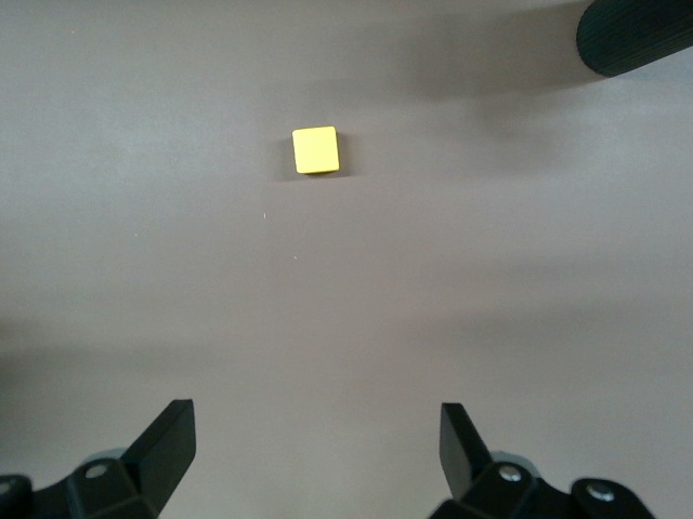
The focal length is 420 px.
estimated width of the yellow block at pixel (x=316, y=151) ... 4.9 cm
dist the black cylinder at pixel (x=624, y=35) to the yellow block at pixel (x=316, y=151) ... 34.1 cm
measured depth of the black cylinder at pixel (x=624, y=35) ... 42.3 cm
